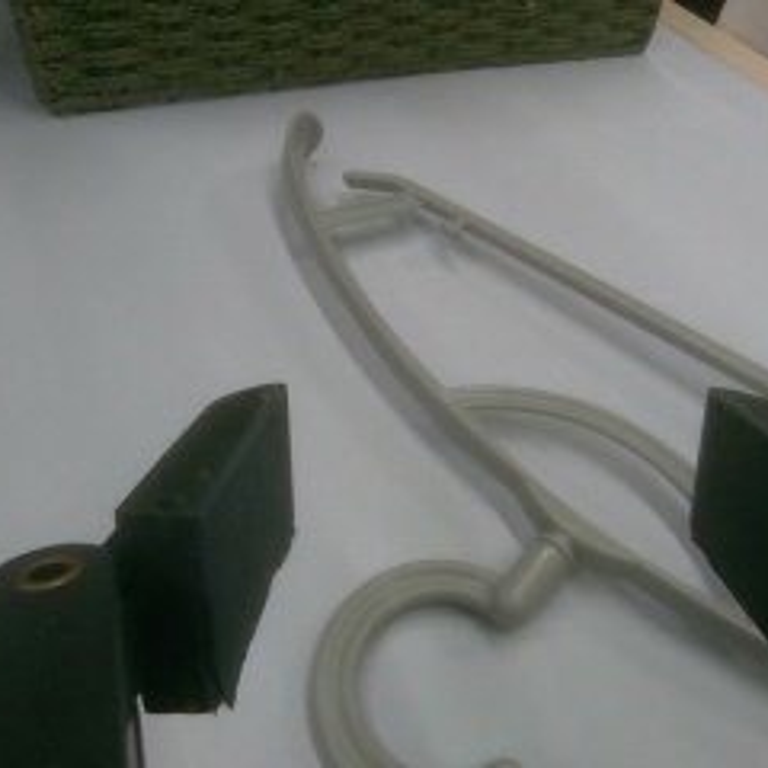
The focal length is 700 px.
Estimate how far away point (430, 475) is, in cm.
22.4
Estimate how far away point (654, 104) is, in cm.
42.7
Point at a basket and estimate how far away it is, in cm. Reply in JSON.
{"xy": [120, 52], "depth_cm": 33.6}
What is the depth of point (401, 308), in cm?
27.5
